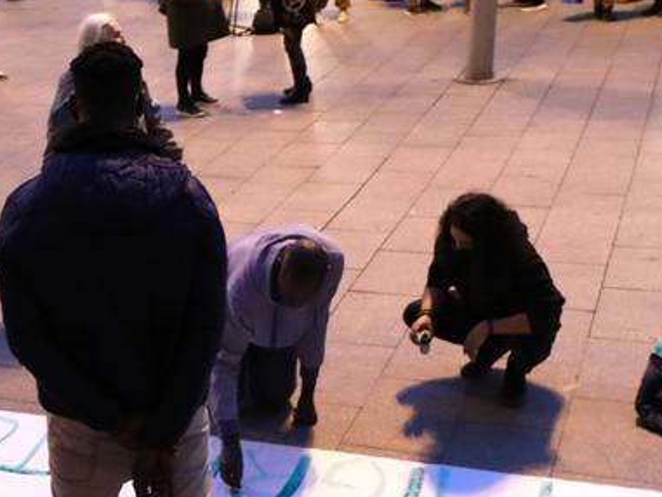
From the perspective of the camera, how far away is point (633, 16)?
14.5 m

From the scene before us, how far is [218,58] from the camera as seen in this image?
13270 mm

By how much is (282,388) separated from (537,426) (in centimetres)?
111

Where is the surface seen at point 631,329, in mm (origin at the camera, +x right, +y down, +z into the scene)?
(1474, 410, 6177)

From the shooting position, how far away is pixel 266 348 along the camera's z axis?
507cm

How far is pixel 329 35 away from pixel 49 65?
330 centimetres

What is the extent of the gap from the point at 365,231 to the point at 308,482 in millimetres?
2943

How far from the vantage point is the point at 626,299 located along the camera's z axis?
6523 mm

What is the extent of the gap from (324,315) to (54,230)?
2.25m

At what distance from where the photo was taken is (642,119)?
10.1 metres

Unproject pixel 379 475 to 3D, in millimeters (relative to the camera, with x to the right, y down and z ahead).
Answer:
(191, 924, 4890)

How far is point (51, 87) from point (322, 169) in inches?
162

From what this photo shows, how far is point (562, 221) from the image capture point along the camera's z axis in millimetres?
7674

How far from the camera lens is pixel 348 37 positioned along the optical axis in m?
13.9

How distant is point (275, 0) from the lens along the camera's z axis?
10892mm

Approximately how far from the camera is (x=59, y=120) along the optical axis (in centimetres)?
508

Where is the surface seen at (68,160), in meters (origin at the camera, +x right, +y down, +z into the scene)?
(-0.63, -0.21, 2.82)
